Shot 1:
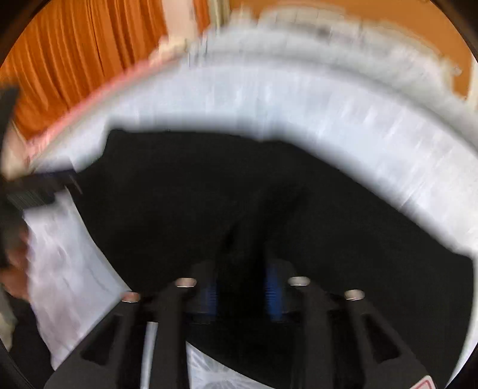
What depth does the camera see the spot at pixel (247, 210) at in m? I'd say 0.162 metres.
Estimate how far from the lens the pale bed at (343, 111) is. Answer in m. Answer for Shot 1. Its depth is about 0.299 metres.
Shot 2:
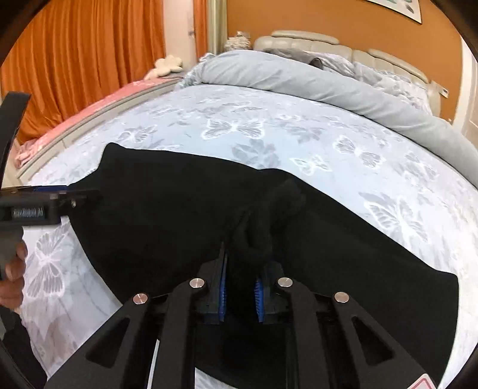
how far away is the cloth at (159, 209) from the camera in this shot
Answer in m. The camera is 0.197 metres from the cloth at (159, 209).
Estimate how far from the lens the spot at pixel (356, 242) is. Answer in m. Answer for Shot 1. Its depth is about 0.137 metres.
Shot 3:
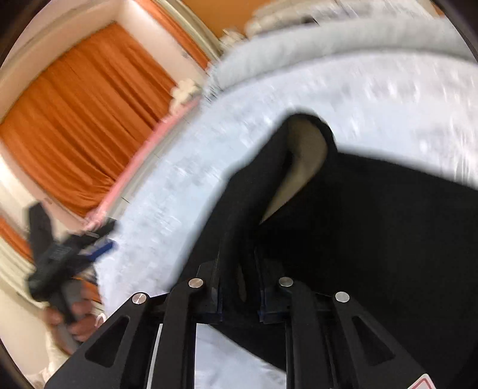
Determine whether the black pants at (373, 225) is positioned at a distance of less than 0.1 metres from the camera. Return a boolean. False
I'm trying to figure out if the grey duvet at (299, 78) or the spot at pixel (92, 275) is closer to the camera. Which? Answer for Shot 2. The spot at pixel (92, 275), by the look of it.
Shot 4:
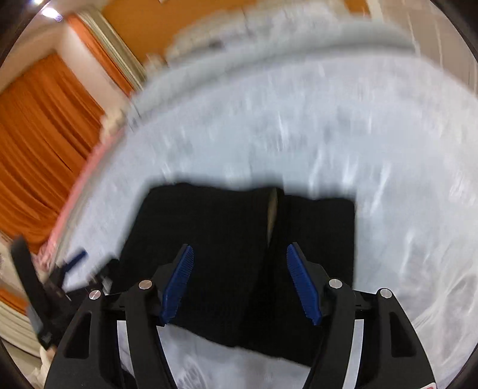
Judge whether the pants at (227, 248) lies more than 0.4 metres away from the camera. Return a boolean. False
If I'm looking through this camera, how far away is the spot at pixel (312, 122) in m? Maybe 0.309 metres.
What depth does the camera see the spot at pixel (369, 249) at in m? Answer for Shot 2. I'd say 0.154 metres.
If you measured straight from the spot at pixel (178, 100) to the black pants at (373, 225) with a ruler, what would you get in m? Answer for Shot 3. Around 2.325 metres.
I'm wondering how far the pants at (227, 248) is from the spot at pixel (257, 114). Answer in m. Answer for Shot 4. My estimate is 0.337 metres.
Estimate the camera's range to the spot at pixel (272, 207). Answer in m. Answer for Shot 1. Estimated at 0.161 metres.
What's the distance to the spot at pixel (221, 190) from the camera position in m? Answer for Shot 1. Around 0.181 metres.
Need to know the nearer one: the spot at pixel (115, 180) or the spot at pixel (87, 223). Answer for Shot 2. The spot at pixel (87, 223), by the look of it.
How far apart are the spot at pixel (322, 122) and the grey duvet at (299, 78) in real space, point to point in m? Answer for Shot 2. Straight line: 0.380 metres.
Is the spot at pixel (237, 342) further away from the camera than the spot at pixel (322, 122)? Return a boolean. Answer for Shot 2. False
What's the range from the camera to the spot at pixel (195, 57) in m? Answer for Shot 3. Its depth is about 1.489 metres.
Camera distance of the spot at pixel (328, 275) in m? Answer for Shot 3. Roughly 0.135 metres.
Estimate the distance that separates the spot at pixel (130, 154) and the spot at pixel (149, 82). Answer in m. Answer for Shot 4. About 0.735 metres apart.
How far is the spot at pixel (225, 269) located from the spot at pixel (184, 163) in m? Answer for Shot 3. About 0.492 metres.
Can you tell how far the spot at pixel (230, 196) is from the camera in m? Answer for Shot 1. Maybe 0.175 metres.
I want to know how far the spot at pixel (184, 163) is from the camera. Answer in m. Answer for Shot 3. The spot at pixel (184, 163) sits about 0.531 metres away.
